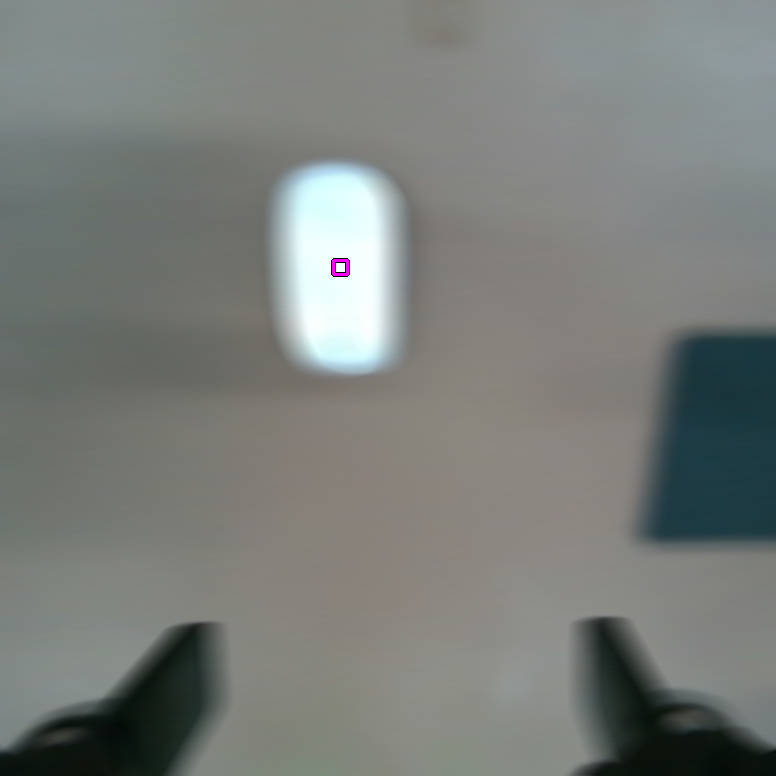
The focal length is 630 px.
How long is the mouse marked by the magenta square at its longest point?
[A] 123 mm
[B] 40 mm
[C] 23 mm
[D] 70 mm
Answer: A
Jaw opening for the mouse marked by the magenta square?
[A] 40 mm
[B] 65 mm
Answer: B
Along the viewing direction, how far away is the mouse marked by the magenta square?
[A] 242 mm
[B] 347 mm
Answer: B
